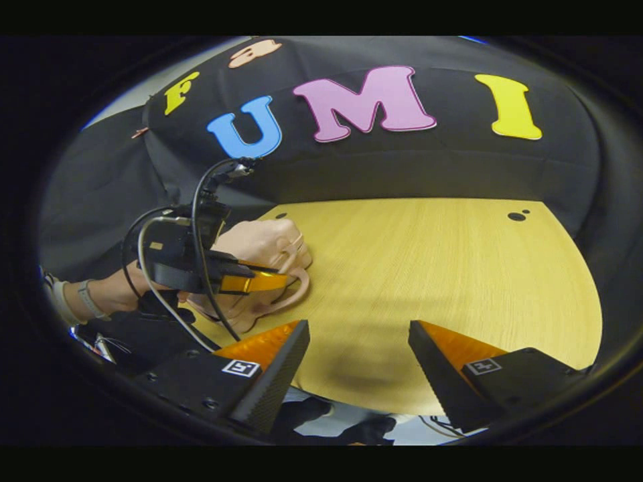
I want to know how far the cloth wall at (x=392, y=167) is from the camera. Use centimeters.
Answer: 60.0 centimeters.
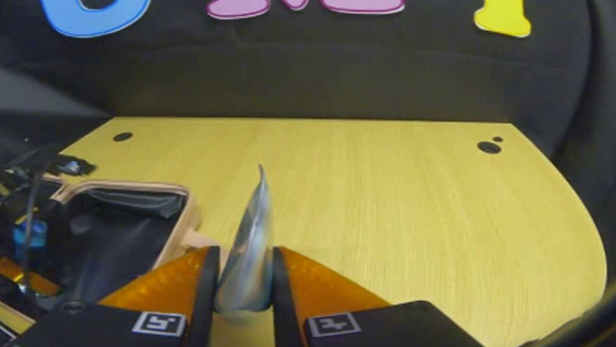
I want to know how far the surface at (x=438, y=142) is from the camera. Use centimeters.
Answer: 59.2 centimeters.
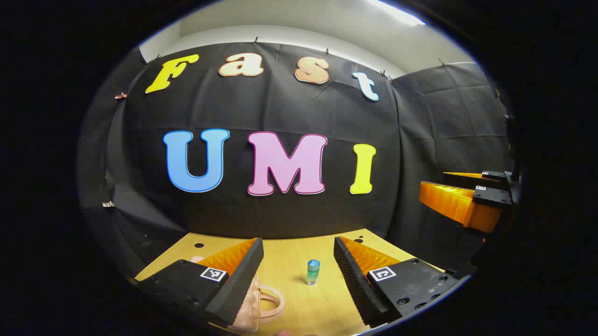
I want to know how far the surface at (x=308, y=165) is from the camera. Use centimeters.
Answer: 70.8 centimeters.
